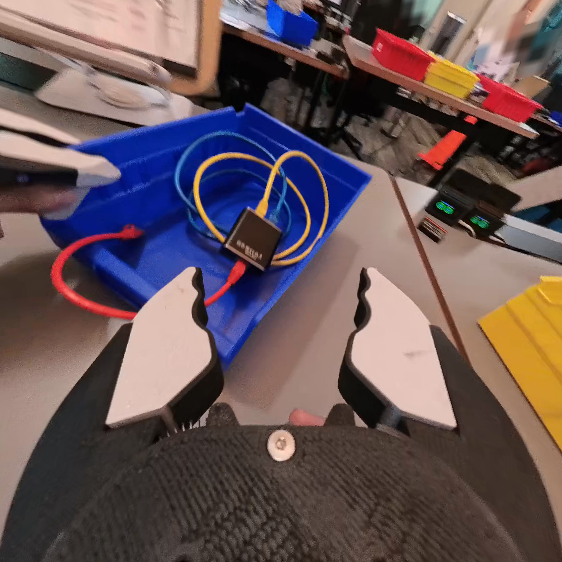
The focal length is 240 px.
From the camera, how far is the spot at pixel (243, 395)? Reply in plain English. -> About 21.5 cm from the camera.
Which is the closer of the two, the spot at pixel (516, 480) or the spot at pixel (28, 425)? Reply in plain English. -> The spot at pixel (516, 480) is closer.
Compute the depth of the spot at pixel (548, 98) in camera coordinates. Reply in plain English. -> About 392.9 cm from the camera.
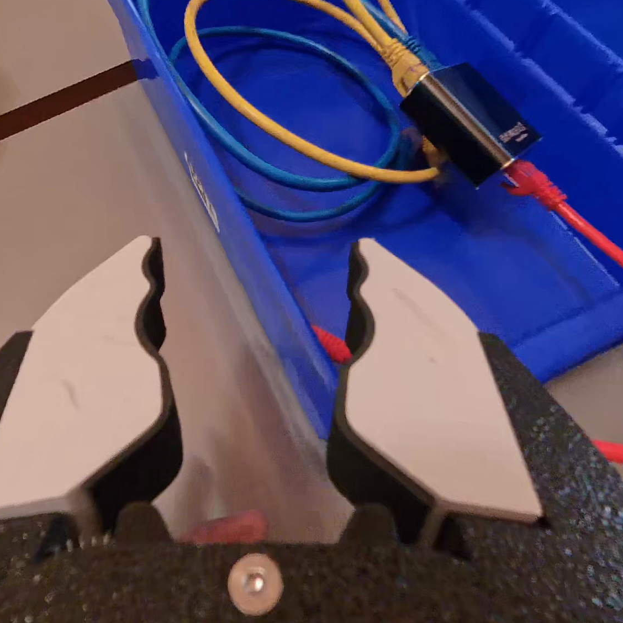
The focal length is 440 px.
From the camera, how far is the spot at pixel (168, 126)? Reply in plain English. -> About 22.0 cm from the camera.
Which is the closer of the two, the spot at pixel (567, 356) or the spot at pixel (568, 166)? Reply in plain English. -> The spot at pixel (567, 356) is closer.
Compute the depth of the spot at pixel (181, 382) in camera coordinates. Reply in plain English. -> About 20.9 cm from the camera.
